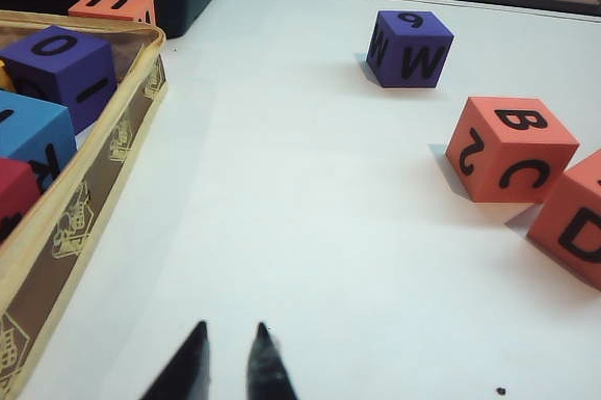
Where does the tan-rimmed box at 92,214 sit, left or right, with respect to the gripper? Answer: Left
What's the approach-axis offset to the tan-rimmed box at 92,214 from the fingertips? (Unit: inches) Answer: 5 in
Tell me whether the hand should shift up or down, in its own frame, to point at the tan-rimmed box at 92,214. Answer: Down
